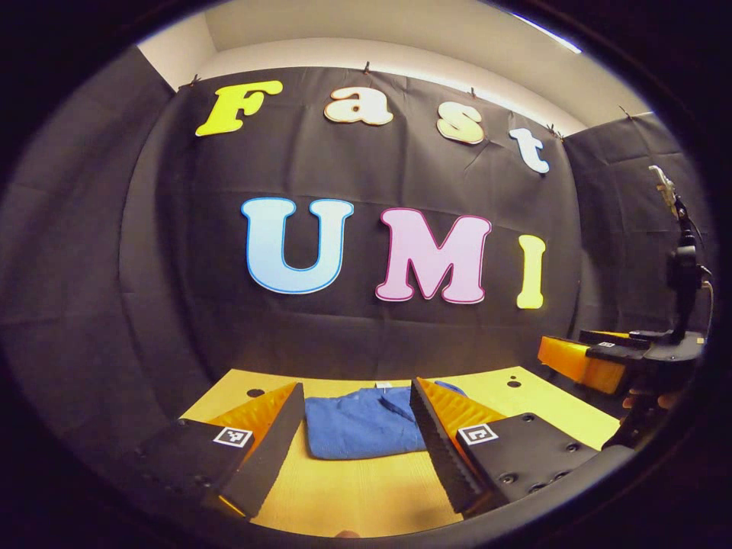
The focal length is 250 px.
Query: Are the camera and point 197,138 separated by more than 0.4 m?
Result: yep
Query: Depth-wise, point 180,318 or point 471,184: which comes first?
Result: point 180,318
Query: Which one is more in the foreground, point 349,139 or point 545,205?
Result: point 349,139
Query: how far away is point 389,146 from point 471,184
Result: ~0.318 m
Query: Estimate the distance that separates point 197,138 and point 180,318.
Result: ~0.729 m
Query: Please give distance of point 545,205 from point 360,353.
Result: ~1.004 m
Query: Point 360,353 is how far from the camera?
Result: ~0.756 m
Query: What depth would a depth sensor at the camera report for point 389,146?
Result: ~0.694 m
